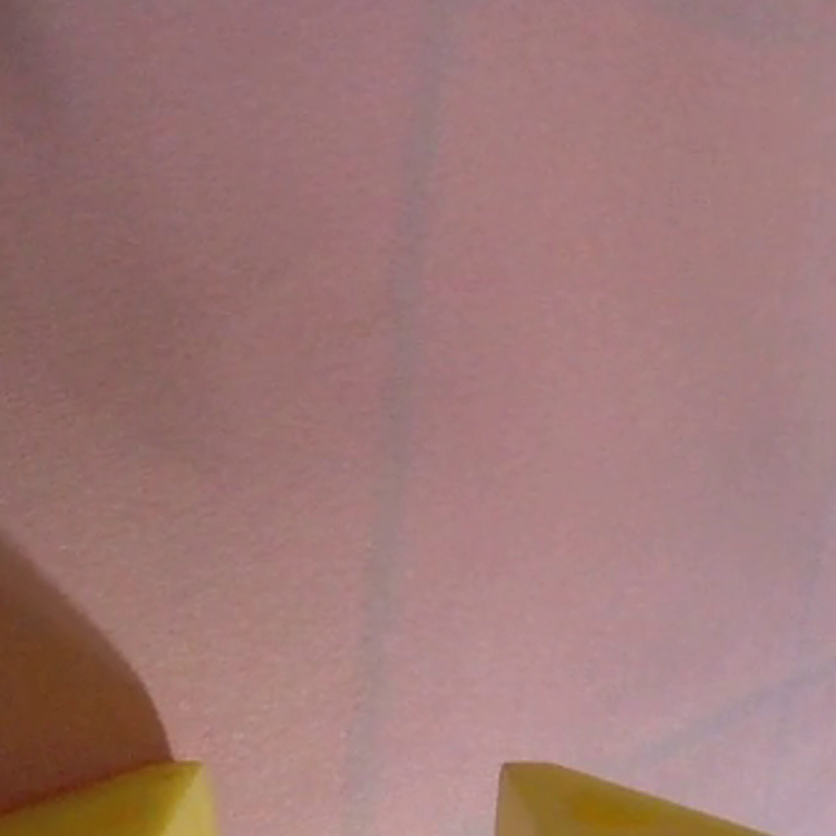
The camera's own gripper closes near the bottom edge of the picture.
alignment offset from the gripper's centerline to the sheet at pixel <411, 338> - right: 0.2 inches; up: 1.5 inches
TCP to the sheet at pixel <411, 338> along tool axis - 0.9 inches
